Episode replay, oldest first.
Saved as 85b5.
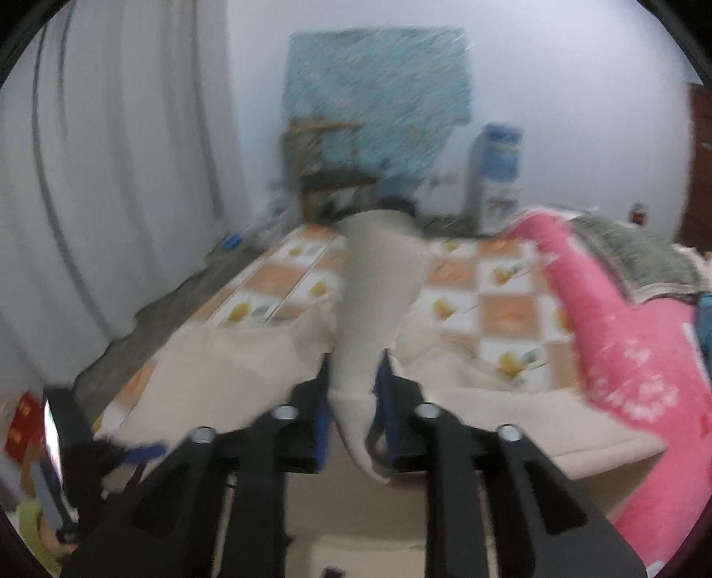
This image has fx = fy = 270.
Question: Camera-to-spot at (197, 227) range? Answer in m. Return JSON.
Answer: {"estimate_m": 1.60}

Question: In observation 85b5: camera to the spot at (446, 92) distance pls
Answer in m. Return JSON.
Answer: {"estimate_m": 1.41}

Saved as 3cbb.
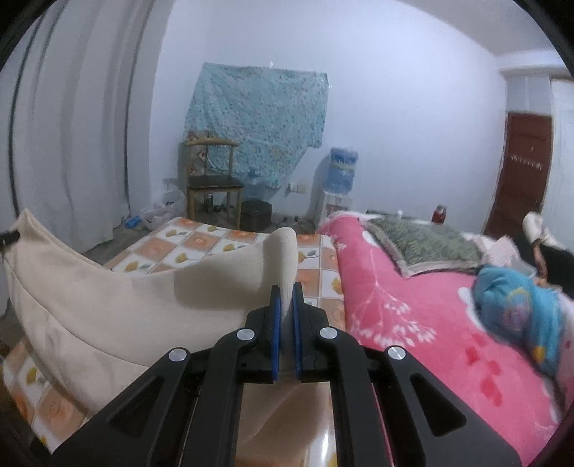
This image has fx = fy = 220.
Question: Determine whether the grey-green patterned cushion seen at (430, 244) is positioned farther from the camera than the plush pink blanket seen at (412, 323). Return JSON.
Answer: {"estimate": true}

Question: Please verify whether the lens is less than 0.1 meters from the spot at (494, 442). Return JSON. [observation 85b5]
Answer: {"estimate": true}

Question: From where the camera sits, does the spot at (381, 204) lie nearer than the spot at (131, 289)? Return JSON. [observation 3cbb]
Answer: {"estimate": false}

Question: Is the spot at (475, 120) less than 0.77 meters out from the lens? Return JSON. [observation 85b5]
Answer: {"estimate": false}

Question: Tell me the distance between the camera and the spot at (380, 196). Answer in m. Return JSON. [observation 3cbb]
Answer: {"estimate_m": 2.03}

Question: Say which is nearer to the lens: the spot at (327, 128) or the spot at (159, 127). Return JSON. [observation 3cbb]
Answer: {"estimate": "spot at (159, 127)"}

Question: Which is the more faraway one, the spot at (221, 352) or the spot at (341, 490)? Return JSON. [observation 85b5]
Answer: {"estimate": "spot at (221, 352)"}

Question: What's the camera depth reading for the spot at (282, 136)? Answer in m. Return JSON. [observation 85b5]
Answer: {"estimate_m": 1.86}

